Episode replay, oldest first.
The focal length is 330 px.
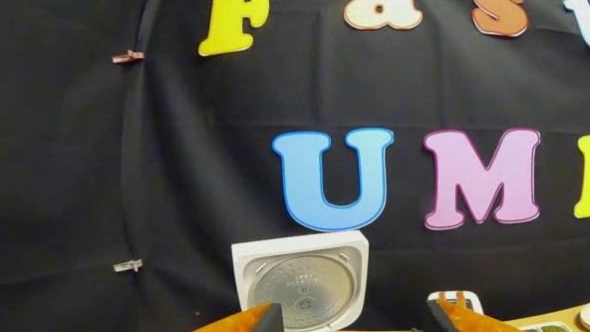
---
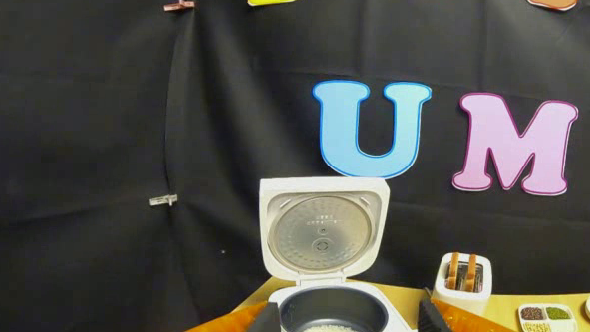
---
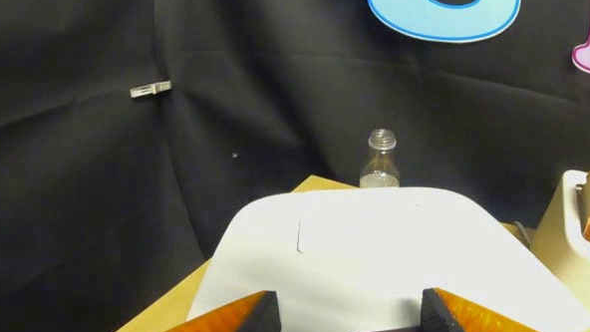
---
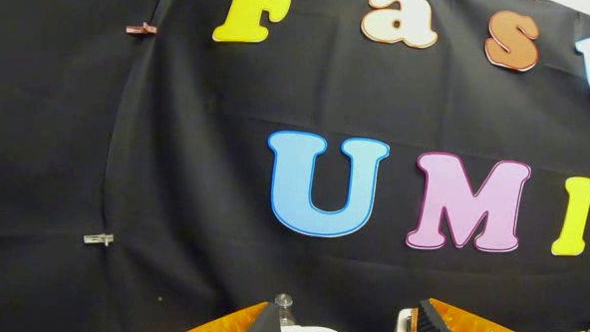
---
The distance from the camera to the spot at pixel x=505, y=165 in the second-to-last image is 49.0 cm.
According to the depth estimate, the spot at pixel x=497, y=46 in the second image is 68.4 cm from the camera.
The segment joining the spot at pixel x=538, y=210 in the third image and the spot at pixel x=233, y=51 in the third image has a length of 75.2 cm.
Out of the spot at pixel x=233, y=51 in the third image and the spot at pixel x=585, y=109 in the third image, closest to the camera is the spot at pixel x=585, y=109 in the third image.
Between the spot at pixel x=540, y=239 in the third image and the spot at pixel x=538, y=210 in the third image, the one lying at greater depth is the spot at pixel x=538, y=210 in the third image.
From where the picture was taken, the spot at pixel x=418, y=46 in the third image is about 48.1 cm away.
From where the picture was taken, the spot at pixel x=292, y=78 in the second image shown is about 90.8 cm away.
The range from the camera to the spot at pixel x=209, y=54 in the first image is 93.2 cm.
